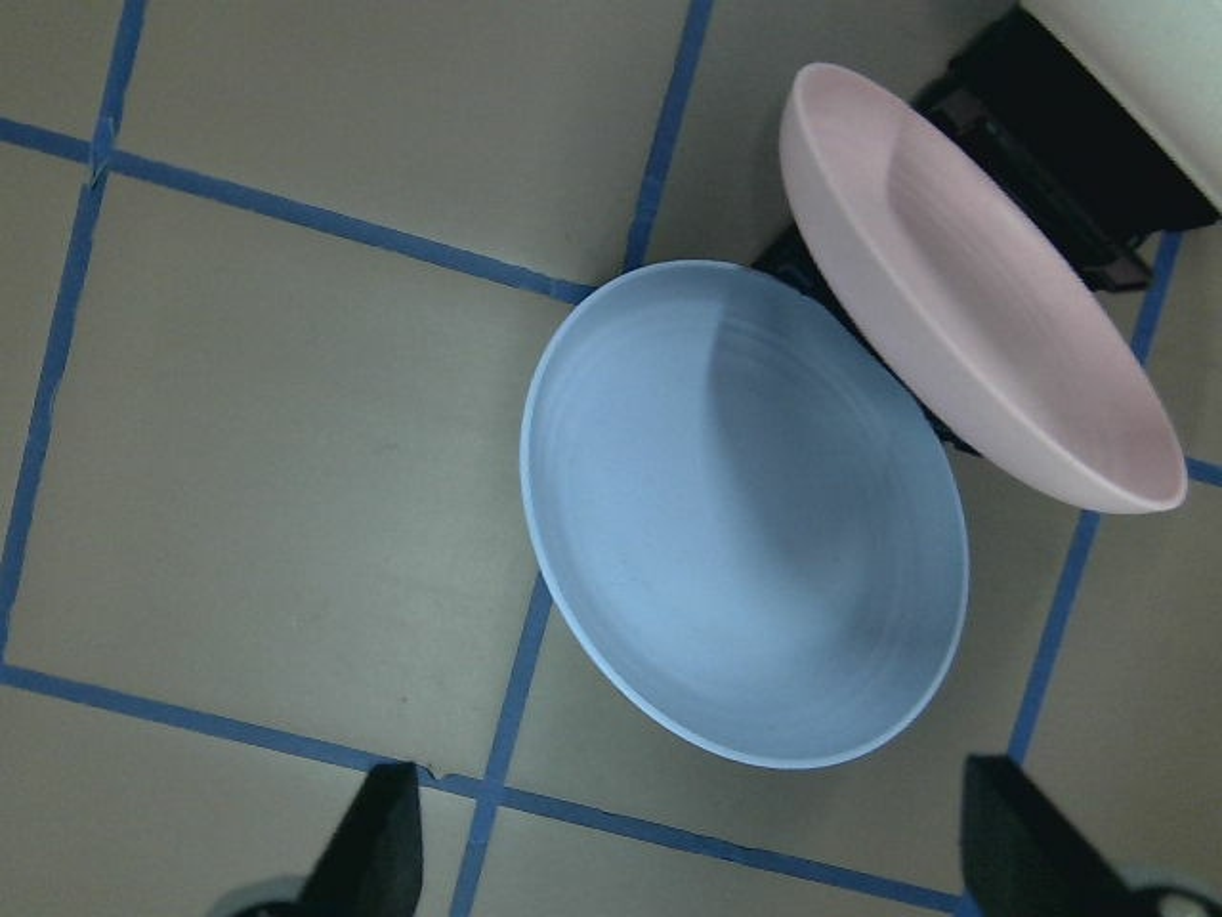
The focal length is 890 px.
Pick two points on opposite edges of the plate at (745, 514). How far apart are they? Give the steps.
Physical size ≈ 19.8 cm
Edges: (558, 335), (925, 702)
Size in the image = √((925 - 558)² + (702 - 335)²) = 519 px
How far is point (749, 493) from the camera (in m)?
0.381
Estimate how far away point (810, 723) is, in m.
0.338
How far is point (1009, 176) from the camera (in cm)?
36.1
